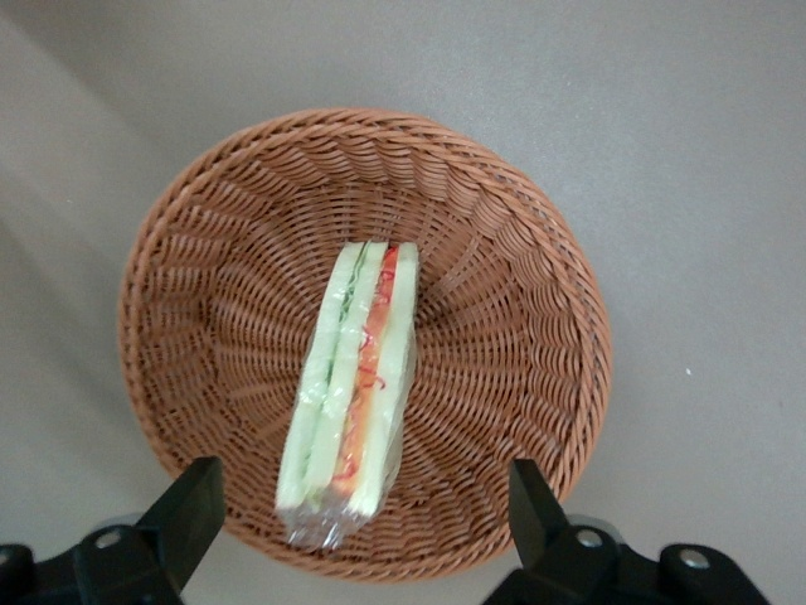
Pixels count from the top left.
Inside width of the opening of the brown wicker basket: 27.3 cm
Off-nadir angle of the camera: 16 degrees
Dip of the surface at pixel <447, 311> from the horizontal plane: 2 degrees
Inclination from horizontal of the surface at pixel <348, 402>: 43 degrees
